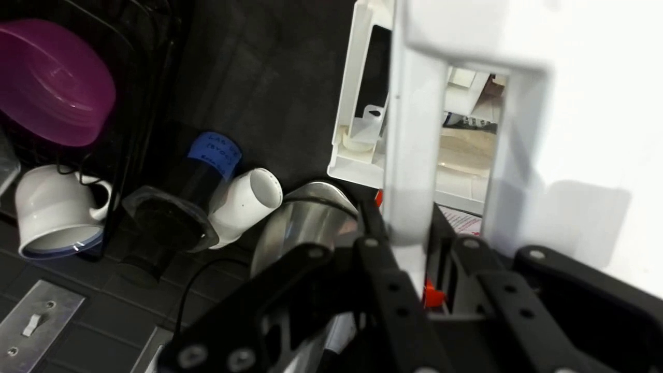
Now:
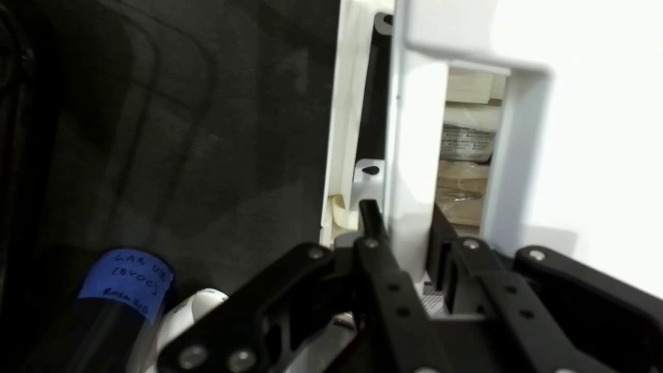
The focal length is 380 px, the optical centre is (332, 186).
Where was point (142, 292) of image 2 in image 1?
[222, 161]
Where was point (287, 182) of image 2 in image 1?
[319, 110]
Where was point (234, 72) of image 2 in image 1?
[292, 34]
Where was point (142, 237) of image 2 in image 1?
[225, 127]
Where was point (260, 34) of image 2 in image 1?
[311, 13]
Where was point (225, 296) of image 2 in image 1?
[271, 175]
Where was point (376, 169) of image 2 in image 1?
[378, 112]
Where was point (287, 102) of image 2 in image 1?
[324, 59]
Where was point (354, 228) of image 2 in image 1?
[353, 149]
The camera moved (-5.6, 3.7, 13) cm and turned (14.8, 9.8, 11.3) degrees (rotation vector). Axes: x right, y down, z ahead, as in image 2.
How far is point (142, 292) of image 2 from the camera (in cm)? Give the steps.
Match in image 1: (222, 161)
Lens distortion: small
Without the rotation = (222, 161) rotated by (-14.8, -9.8, -11.3) degrees = (150, 293)
Disparity in x = 150 - 142 = 8 px, too small to triangulate
Depth by eye ~ 26.7 cm
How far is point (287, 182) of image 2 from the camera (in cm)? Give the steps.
Match in image 1: (319, 110)
Lens distortion: small
Without the rotation = (319, 110) rotated by (-14.8, -9.8, -11.3) degrees = (249, 219)
Disparity in x = 249 - 287 = -38 px
Pixels from centre = 249 - 332 = -83 px
Depth = (focal length * move right - pixels from centre * move ahead) / disparity = (380 * (-5.6) - (-83) * 13) / (-38) = (-2128 - (-1079)) / (-38) = -1049 / (-38) = 27.6 cm
